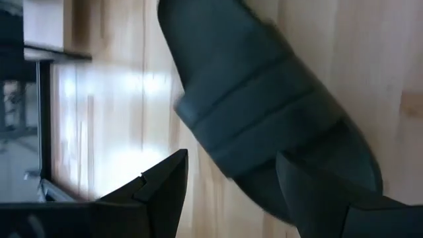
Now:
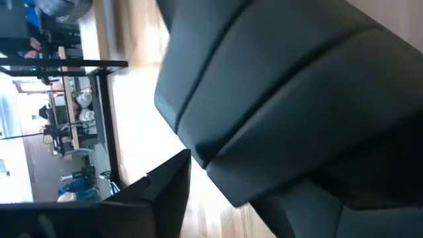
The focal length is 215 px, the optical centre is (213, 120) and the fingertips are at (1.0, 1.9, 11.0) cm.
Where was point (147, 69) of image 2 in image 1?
[122, 67]
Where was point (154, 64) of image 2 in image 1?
[133, 65]
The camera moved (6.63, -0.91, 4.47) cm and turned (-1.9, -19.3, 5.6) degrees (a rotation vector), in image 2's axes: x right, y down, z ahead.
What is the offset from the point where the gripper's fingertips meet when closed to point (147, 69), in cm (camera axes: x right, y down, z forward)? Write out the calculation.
In image 1: (122, 67)
Lens distortion: small
Corrected for the turn = (122, 67) rotated by (1.9, 19.3, -5.6) degrees = (194, 69)
Disparity in x = 194 − 147 = 47 px
Pixels from centre = 194 − 213 = -19 px
Depth = (focal length × move right − pixels from centre × move ahead) / disparity = (215 × 6.63 − (-19) × 4.47) / 47 = (1425.45 − (-84.93)) / 47 = 1510.38 / 47 = 32.1 cm
Right of the camera ≈ -9.9 cm
Down from the camera ≈ -7.8 cm
Offset = (right, down, depth) − fingertips = (-9.9, -7.8, 32.1) − (1.0, 1.9, 11.0) = (-10.9, -9.7, 21.1) cm
Would the fingertips close on that exact spot? no
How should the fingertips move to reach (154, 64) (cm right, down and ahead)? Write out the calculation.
In image 1: (133, 65)
Lens distortion: small
Corrected for the turn = (133, 65) rotated by (1.9, 19.3, -5.6) degrees = (203, 65)
Disparity in x = 203 − 154 = 49 px
Pixels from centre = 203 − 213 = -10 px
Depth = (focal length × move right − pixels from centre × move ahead) / disparity = (215 × 6.63 − (-10) × 4.47) / 49 = (1425.45 − (-44.7)) / 49 = 1470.15 / 49 = 30.0 cm
Right of the camera = (x − centre x) × depth / focal length = (154 − 213) × 30.0 / 215 = -8.2 cm
Down from the camera = (y − centre y) × depth / focal length = (64 − 120) × 30.0 / 215 = -7.8 cm
Offset = (right, down, depth) − fingertips = (-8.2, -7.8, 30.0) − (1.0, 1.9, 11.0) = (-9.2, -9.7, 19.0) cm
Would the fingertips close on that exact spot? no
